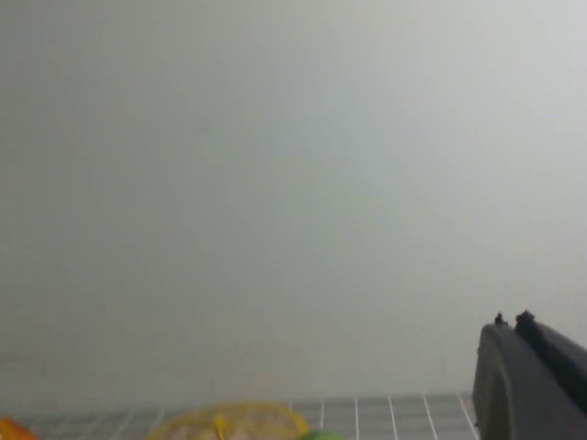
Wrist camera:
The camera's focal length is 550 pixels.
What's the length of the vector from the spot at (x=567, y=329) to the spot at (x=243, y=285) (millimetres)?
446 millimetres
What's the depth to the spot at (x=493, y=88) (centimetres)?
69.8 centimetres
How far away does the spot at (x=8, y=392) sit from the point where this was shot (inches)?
33.5 inches
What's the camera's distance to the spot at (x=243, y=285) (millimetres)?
780 millimetres
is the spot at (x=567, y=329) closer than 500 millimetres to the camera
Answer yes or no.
no
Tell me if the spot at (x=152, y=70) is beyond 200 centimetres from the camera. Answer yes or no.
no
